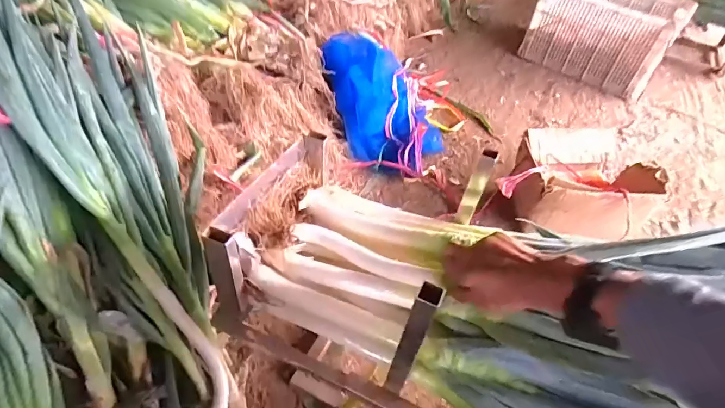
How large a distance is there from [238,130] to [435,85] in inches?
29.97

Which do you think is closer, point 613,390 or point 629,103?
point 613,390

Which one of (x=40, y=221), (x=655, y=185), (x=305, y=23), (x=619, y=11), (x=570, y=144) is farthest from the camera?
(x=619, y=11)

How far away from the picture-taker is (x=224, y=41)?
1.077 meters

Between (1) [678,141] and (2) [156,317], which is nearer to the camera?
(2) [156,317]

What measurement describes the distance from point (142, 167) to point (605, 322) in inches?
30.20

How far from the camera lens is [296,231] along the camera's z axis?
0.623 metres

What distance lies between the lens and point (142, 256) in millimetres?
687

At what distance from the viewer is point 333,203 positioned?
0.709 m

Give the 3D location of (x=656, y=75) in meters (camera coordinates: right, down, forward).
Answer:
(1.180, -0.516, 1.666)

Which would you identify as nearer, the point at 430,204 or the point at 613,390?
the point at 613,390

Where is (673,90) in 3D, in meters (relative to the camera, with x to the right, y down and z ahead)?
(1.212, -0.444, 1.615)

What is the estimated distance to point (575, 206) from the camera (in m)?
0.939

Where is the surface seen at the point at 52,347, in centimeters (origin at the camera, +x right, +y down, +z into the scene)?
(-46.7, 21.7, 62.5)

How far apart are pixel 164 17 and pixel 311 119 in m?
0.436

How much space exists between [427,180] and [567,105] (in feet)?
2.311

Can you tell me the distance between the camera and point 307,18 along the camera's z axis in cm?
122.8

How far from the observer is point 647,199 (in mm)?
912

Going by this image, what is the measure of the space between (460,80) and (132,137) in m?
1.162

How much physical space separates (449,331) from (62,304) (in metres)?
0.558

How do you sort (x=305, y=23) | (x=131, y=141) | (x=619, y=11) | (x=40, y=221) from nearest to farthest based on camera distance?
(x=40, y=221) < (x=131, y=141) < (x=305, y=23) < (x=619, y=11)

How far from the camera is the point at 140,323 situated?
680 millimetres

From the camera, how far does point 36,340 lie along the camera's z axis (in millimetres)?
541
